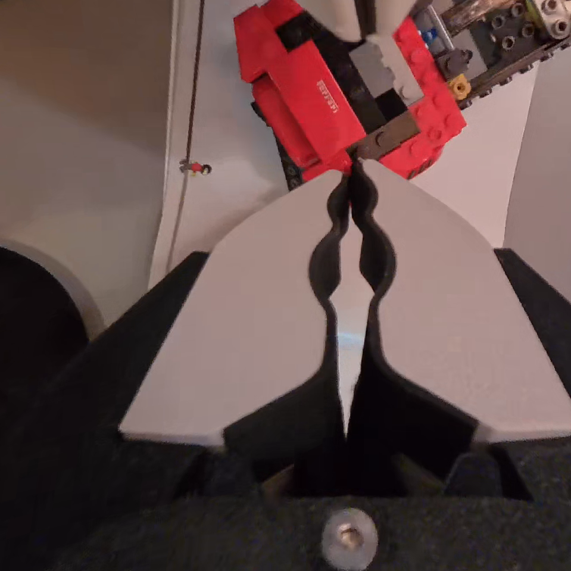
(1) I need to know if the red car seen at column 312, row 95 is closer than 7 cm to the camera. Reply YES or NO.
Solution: NO
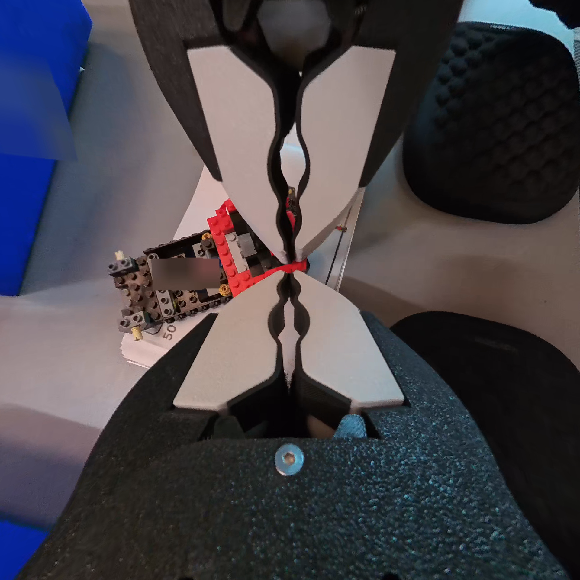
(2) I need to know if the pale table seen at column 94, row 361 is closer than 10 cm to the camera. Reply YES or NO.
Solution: NO
